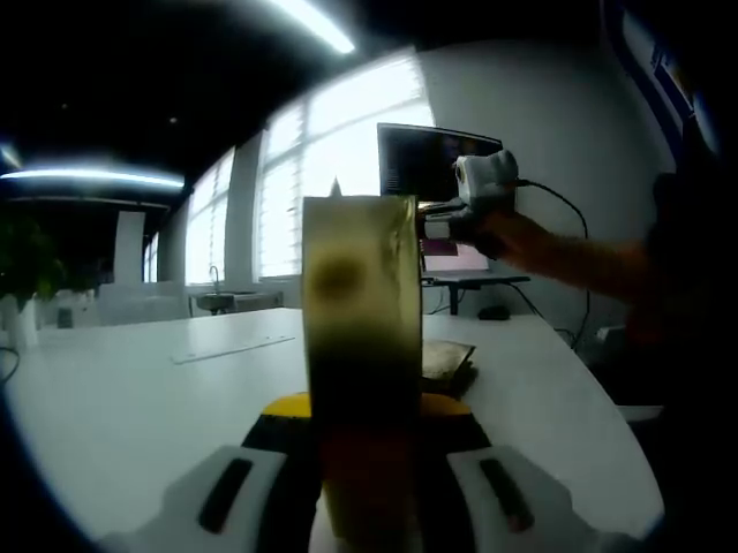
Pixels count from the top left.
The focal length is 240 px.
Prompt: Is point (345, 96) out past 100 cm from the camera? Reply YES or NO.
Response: YES

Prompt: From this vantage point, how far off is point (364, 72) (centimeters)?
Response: 171.9

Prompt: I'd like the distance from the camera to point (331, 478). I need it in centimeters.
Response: 6.4

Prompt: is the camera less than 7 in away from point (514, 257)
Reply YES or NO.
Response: NO

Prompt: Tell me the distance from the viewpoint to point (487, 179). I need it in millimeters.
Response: 254

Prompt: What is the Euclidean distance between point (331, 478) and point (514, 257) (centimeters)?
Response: 31.6

